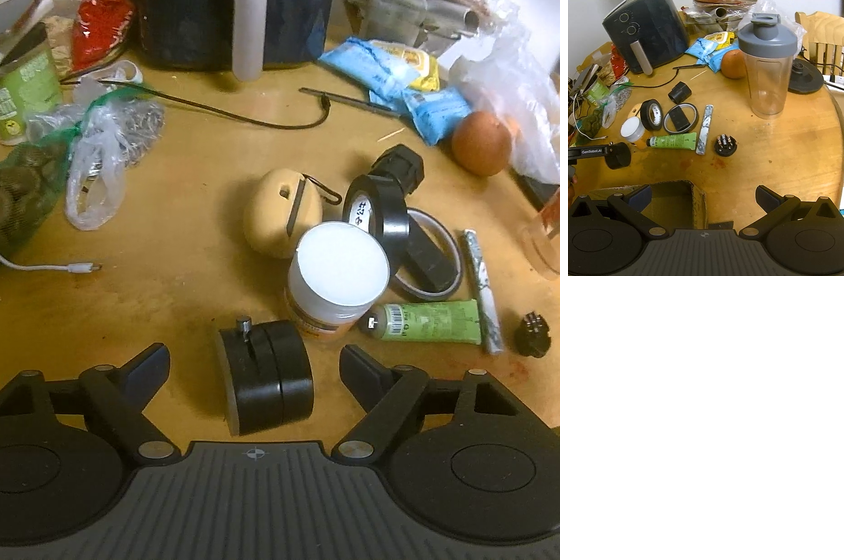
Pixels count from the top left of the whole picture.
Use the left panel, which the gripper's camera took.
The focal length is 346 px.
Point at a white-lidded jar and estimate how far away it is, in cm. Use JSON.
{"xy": [338, 279], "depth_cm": 16.2}
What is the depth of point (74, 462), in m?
0.057
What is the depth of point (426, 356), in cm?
20.9
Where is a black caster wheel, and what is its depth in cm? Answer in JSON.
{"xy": [267, 374], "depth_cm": 14.9}
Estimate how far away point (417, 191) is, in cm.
27.4
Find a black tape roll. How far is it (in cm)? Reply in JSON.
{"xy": [383, 210], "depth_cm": 17.7}
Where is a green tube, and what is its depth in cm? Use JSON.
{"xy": [426, 329], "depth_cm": 19.9}
